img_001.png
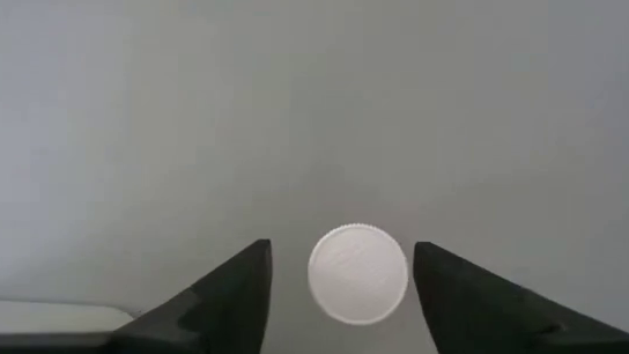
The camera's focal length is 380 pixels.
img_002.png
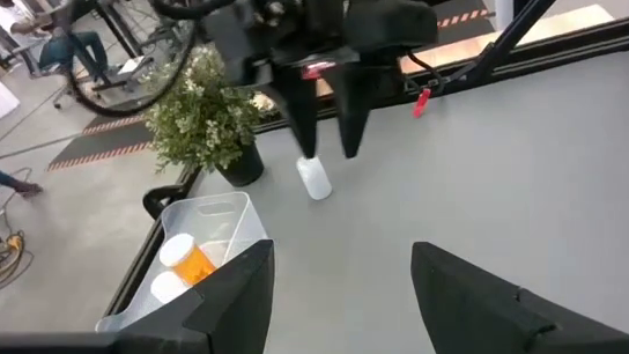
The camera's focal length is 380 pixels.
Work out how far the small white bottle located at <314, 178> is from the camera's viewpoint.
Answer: Roughly 50.7 centimeters.
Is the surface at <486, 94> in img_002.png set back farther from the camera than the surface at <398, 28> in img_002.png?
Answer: Yes.
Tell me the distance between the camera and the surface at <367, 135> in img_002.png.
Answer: Close to 59.7 centimeters.
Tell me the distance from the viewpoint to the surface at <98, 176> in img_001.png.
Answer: I'd estimate 17.0 centimeters.
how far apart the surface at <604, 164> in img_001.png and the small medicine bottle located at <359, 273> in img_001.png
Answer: Straight line: 12.6 centimeters.
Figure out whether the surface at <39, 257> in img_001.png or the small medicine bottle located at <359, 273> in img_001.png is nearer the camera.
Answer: That would be the small medicine bottle located at <359, 273> in img_001.png.
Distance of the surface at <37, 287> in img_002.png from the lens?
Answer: Roughly 203.9 centimeters from the viewpoint.
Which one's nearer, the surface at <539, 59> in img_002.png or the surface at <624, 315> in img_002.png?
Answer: That would be the surface at <624, 315> in img_002.png.
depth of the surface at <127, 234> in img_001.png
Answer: It's roughly 16.5 centimeters from the lens.
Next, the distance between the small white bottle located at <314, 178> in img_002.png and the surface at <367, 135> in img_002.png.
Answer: Best guess: 14.2 centimeters.
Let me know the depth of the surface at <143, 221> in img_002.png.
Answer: The surface at <143, 221> in img_002.png sits about 213.6 centimeters away.
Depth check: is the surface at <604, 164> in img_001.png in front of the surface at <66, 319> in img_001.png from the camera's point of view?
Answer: No.
